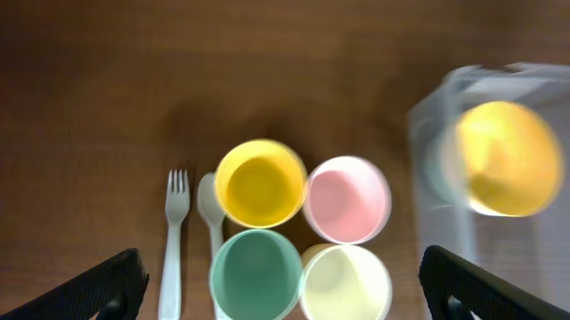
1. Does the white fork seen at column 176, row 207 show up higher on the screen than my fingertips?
Yep.
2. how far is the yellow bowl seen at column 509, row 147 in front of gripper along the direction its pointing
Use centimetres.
24.0 cm.
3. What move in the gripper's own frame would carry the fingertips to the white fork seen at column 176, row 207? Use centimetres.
11.8 cm left, 11.1 cm down, 18.8 cm forward.
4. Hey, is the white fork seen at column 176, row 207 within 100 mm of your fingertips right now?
Nope.
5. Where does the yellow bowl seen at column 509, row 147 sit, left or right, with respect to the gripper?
Right.
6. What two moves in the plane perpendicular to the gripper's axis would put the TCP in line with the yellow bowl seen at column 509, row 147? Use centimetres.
26.3 cm right, 6.1 cm down.
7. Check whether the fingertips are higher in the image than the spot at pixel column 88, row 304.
Yep.
